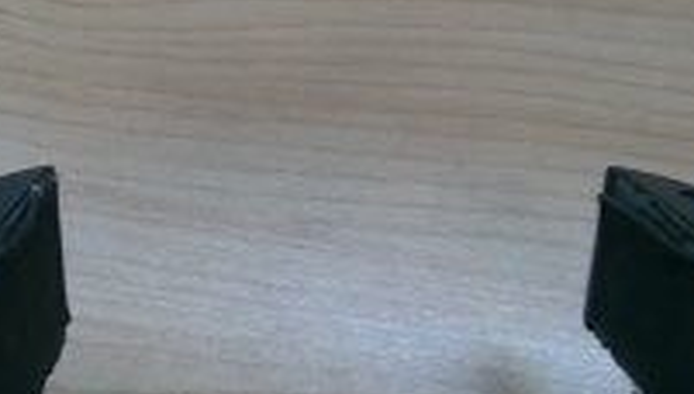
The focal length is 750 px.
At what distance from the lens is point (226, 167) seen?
14.5 centimetres

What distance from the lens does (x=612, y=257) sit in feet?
0.304

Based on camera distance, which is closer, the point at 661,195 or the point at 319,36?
the point at 661,195

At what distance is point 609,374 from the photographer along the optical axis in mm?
129

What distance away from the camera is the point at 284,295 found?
133 mm

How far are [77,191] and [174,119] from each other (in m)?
0.024

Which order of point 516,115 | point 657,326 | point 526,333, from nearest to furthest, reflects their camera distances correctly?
1. point 657,326
2. point 526,333
3. point 516,115

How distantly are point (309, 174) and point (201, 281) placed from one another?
0.029 meters

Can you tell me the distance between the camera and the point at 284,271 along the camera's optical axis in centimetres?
13.5

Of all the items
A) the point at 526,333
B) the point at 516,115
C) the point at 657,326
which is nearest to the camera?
the point at 657,326

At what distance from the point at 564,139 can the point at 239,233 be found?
0.213ft

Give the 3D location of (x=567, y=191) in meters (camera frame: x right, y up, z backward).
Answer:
(0.040, 0.001, -0.145)

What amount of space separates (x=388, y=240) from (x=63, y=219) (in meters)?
0.061

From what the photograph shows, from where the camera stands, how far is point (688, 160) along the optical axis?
149 mm

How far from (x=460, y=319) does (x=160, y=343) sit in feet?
0.170

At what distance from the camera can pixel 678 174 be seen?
0.485ft

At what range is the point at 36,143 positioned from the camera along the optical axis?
0.146m

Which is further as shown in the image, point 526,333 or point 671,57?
point 671,57

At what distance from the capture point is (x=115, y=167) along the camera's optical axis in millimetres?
144

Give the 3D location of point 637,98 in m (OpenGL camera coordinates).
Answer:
(0.057, 0.020, -0.155)

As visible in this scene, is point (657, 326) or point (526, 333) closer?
point (657, 326)

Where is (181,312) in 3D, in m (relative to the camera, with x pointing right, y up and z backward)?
(-0.029, -0.020, -0.131)

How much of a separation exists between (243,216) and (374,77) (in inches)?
1.61
